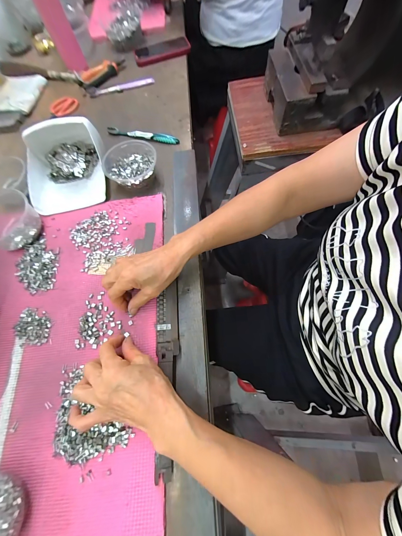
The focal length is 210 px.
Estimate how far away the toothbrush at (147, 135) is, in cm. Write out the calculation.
Opposite edges: (107, 130), (179, 141)
True size across the line of sight ≈ 17.3 cm
Size in the image = √((179 − 107)² + (141 − 130)²) = 73 px
Depth = focal length × true size ÷ size in the image = 210 × 17.3 ÷ 73 = 49.8 cm
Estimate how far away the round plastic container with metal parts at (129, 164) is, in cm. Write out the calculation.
Opposite edges: (101, 163), (156, 163)
True size across the line of sight ≈ 11.1 cm
Size in the image = 156 − 101 = 55 px
Depth = focal length × true size ÷ size in the image = 210 × 11.1 ÷ 55 = 42.4 cm
